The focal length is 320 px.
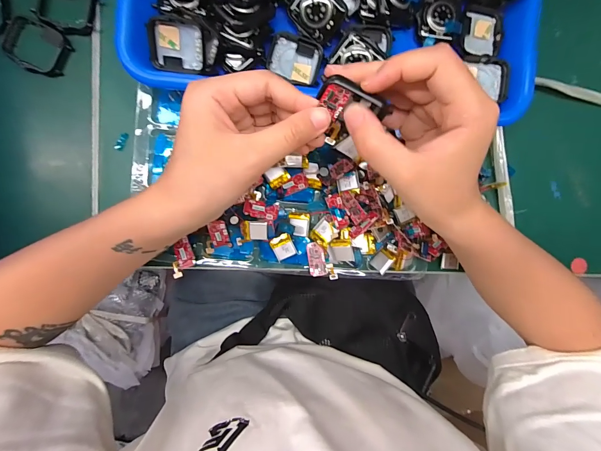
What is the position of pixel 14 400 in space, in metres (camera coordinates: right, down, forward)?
(-0.188, 0.115, 0.213)

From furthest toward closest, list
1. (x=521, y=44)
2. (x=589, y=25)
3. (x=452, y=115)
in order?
(x=589, y=25) → (x=521, y=44) → (x=452, y=115)

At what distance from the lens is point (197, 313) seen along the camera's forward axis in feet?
1.479

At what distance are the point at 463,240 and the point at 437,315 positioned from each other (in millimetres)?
521

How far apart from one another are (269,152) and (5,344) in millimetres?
241

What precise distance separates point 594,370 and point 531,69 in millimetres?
243

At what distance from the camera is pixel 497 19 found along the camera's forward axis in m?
0.278

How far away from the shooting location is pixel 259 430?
0.232 metres

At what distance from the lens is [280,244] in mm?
288

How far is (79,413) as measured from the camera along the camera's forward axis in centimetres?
24.1

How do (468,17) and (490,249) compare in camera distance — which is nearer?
(490,249)

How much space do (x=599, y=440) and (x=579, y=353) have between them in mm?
70

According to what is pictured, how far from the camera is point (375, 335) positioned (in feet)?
1.295

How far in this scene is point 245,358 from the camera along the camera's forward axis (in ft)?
1.131

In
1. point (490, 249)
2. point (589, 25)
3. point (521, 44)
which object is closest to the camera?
point (490, 249)

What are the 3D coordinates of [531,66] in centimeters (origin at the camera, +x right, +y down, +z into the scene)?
(19.0, -13.1, 26.6)

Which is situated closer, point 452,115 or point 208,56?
point 452,115

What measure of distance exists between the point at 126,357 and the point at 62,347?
2.128 ft

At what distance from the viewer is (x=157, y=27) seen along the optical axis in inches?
9.62

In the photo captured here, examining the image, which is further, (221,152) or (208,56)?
(208,56)

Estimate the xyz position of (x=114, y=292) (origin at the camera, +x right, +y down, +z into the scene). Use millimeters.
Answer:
(-463, 167, 807)

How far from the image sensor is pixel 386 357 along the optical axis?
1.302ft

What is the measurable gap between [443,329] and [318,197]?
1.815 feet
